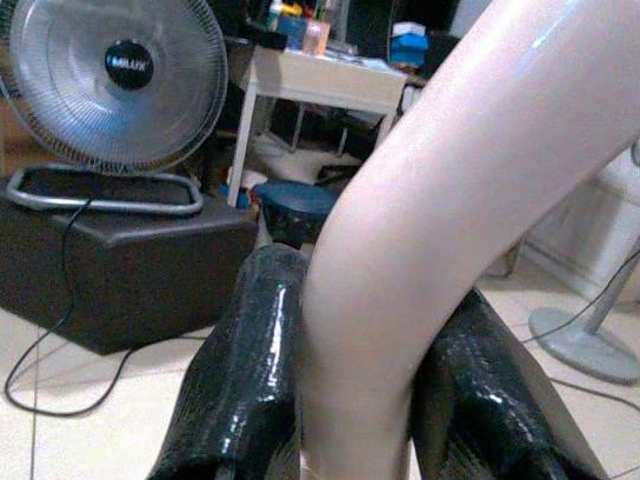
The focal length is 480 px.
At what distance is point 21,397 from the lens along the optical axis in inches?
32.56

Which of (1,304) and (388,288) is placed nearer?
(388,288)

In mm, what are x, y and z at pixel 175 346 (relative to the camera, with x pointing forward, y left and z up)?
(1016, 308, -227)

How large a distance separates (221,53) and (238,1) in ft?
0.713

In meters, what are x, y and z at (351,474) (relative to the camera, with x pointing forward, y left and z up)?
(0.075, -0.005, -0.037)

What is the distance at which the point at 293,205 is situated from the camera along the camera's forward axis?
1.177 meters

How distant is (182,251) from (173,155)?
0.192 m

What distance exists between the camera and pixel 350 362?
0.223ft

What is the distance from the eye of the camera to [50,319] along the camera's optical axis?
0.948 metres

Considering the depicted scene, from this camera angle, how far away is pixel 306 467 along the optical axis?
75 millimetres

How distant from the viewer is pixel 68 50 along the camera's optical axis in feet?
2.632

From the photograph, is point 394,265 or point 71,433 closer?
point 394,265

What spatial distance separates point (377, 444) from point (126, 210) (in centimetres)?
92.5

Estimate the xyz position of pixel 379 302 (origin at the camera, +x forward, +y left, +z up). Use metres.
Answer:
(0.063, -0.008, -0.008)

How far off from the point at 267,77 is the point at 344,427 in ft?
3.915

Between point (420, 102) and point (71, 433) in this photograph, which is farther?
point (71, 433)

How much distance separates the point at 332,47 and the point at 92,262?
3.088 ft

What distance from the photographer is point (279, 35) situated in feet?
3.514

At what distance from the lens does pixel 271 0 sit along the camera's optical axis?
3.949ft

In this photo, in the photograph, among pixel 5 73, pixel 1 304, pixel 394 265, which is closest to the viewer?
pixel 394 265

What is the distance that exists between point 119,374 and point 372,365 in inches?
38.01

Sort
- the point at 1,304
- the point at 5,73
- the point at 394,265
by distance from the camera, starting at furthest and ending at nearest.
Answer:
the point at 1,304 → the point at 5,73 → the point at 394,265

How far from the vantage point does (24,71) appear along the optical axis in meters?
0.779
